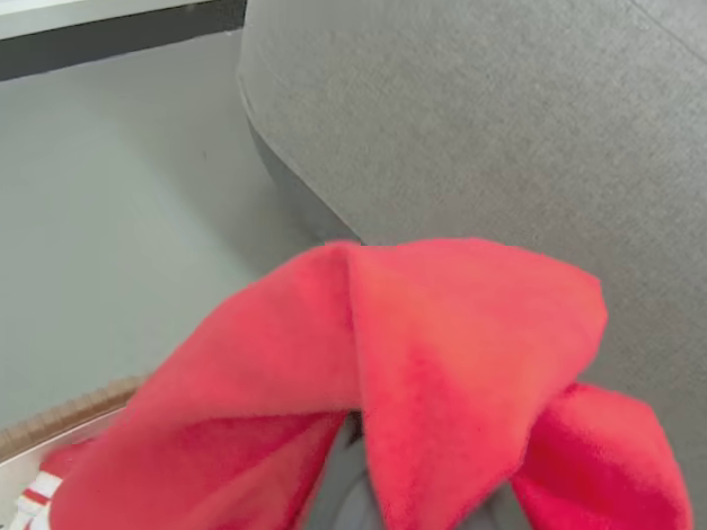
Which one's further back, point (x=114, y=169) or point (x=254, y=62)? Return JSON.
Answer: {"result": "point (x=114, y=169)"}
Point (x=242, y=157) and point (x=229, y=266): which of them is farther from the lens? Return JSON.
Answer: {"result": "point (x=242, y=157)"}
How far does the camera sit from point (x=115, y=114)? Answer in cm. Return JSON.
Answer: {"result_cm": 55.8}
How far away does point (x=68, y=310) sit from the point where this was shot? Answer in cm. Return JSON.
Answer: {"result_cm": 42.3}
